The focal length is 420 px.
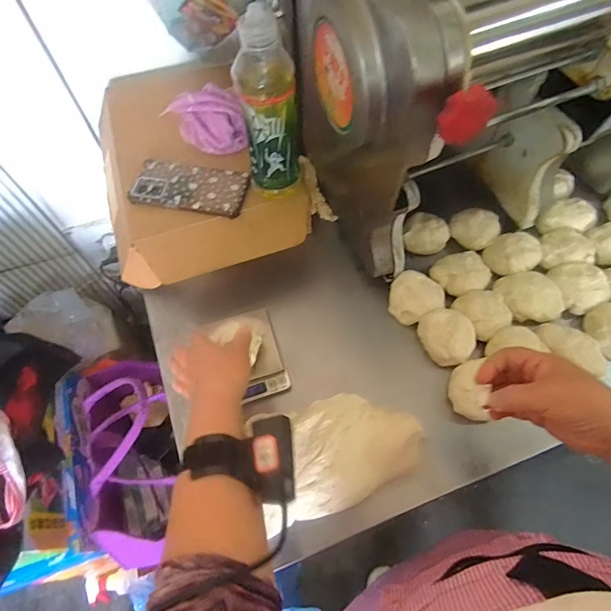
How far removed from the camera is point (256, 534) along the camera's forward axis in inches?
13.37

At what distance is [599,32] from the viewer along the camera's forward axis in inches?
15.82

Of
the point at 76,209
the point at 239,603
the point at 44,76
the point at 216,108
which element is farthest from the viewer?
the point at 76,209

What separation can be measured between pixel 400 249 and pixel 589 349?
0.855 feet

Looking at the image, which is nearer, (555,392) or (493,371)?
(555,392)

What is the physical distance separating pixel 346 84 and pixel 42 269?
96.6 centimetres

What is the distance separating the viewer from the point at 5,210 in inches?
34.41

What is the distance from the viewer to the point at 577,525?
1.000 meters

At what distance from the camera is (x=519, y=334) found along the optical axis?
0.533 metres

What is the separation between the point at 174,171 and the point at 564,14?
500 millimetres

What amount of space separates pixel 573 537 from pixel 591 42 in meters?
1.070

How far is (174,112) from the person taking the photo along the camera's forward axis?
65.3 centimetres

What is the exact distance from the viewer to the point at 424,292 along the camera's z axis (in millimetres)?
570

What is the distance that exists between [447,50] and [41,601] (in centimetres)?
154.6

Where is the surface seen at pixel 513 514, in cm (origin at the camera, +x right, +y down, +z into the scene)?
(54.0, 54.2, 108.3)

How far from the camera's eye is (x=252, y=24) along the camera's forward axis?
42.0cm

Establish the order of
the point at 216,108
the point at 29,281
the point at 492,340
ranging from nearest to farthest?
the point at 492,340 < the point at 216,108 < the point at 29,281

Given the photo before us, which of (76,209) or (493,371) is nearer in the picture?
(493,371)

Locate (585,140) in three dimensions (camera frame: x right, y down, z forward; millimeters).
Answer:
(334, -197, 497)

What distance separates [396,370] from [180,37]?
65.4cm

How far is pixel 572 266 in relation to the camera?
0.577 metres

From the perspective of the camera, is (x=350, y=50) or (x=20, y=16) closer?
(x=350, y=50)

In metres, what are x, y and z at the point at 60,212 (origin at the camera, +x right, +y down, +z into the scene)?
(-0.548, -0.209, 0.934)
